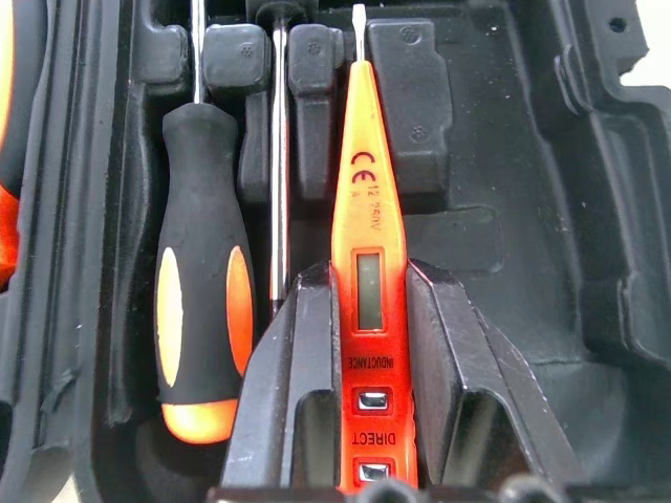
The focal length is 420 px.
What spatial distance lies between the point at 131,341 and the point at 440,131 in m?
0.091

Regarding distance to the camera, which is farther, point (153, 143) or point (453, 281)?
point (153, 143)

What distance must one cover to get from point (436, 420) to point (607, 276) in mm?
67

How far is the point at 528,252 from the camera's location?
0.379 ft

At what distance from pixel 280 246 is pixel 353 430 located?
45mm

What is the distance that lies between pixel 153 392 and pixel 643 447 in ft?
0.381

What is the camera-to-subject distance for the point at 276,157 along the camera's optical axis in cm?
10.7

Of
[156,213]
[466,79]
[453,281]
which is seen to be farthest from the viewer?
[466,79]

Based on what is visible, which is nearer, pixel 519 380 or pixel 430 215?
pixel 519 380

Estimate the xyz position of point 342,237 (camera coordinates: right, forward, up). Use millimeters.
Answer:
(2, 93, 4)

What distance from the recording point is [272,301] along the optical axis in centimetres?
9.9

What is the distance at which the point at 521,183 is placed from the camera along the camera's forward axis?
0.391 feet

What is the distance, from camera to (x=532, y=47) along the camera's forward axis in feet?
0.400

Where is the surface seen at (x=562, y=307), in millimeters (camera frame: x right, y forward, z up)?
(62, 112, -14)

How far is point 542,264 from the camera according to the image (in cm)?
11.5

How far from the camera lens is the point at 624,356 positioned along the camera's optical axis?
0.325ft

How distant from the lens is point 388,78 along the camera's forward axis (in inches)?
4.24

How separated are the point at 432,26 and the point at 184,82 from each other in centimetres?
6.9

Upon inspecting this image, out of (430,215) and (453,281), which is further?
(430,215)

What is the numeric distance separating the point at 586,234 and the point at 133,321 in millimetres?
118

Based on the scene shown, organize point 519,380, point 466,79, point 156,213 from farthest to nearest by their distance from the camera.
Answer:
point 466,79, point 156,213, point 519,380

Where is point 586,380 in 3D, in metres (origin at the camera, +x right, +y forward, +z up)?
(0.066, 0.107, -0.033)

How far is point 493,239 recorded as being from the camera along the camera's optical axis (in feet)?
0.380
